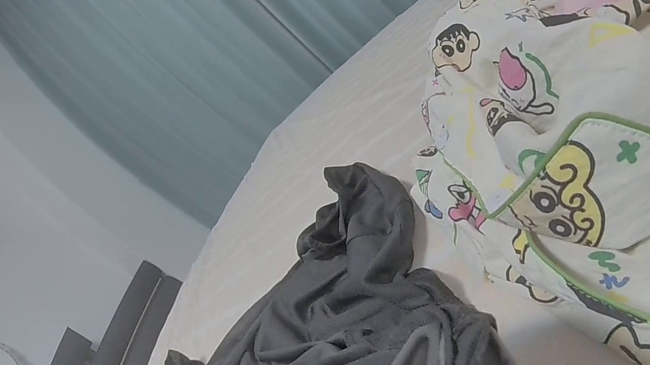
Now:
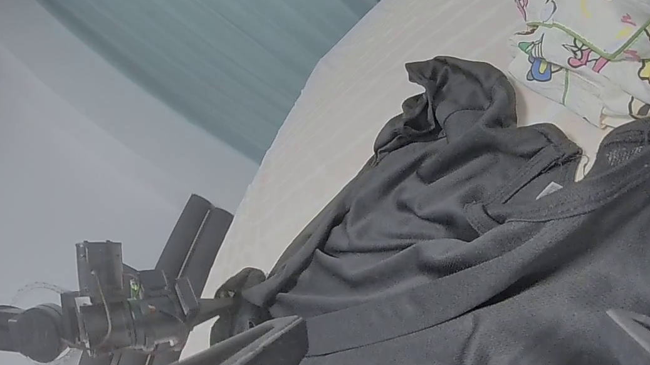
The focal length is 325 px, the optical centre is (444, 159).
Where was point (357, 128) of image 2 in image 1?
[287, 224]
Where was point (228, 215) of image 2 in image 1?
[177, 288]
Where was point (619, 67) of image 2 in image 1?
[497, 229]
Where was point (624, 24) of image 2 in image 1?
[508, 173]
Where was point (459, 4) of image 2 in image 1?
[390, 95]
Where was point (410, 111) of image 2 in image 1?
[321, 221]
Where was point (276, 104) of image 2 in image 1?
[231, 171]
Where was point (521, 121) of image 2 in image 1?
[417, 260]
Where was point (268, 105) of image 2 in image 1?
[223, 172]
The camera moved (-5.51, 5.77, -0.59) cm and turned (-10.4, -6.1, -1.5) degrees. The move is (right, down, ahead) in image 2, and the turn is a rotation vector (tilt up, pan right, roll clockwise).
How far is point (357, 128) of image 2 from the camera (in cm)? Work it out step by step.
Match in image 1: (287, 224)
Lens distortion: too large to triangulate
Estimated depth ≈ 49.6 cm
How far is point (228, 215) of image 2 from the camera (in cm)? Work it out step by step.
Match in image 1: (177, 288)
Lens distortion: too large to triangulate
Estimated depth ≈ 205.3 cm
